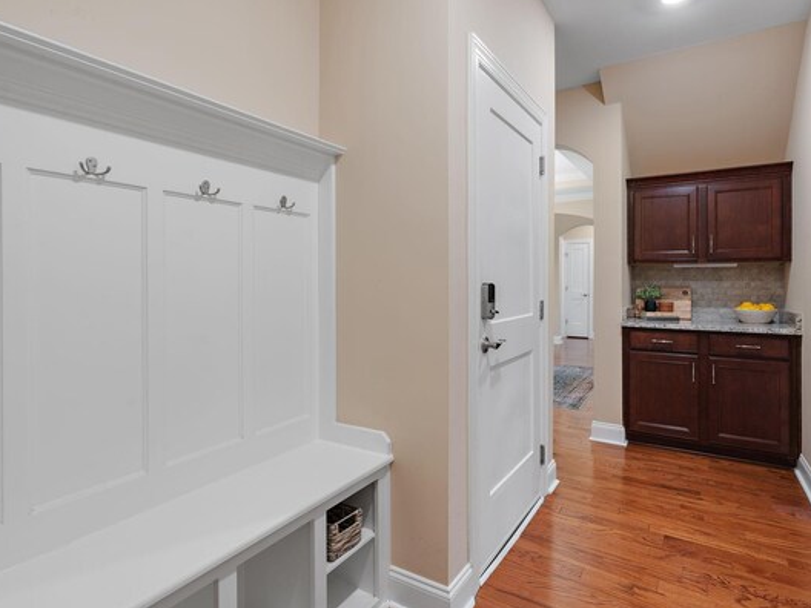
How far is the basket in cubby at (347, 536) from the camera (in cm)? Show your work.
Edge pixels: (340, 502), (340, 557)
Physical size ~ 19.4 cm
Apparent size = 557 - 502 = 55 px
Focal length ~ 470 px
Depth = focal length * physical size / apparent size = 470 * 19.4 / 55 = 165.8 cm
